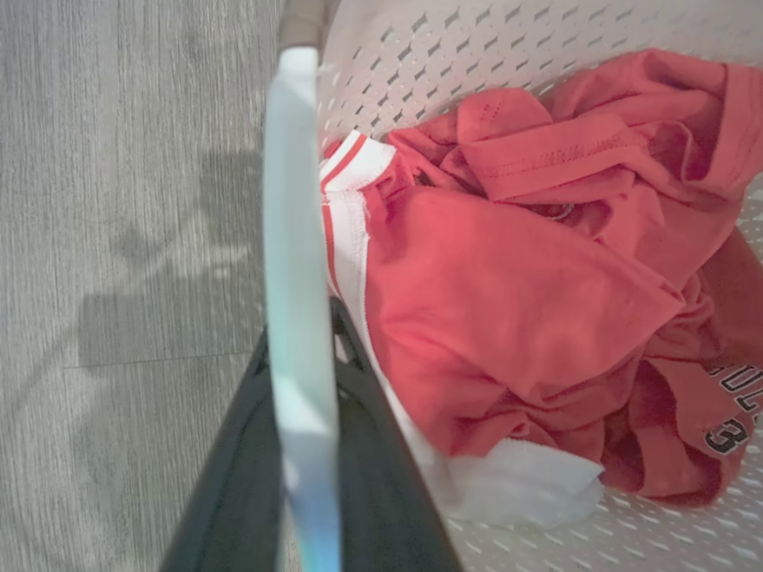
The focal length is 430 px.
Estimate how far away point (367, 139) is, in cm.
17.6
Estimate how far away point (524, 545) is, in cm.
17.1
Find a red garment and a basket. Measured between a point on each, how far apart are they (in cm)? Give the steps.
Red garment: pixel (573, 323), depth ≈ 17.2 cm
Basket: pixel (442, 28), depth ≈ 14.3 cm
Gap in the image plane ≈ 12.1 cm
Depth gap = 17.2 - 14.3 = 2.9 cm
Total distance = √(gap in the image plane² + depth gap²) = √(12.1² + 2.9²) = 12.4 cm
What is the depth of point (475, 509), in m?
0.174
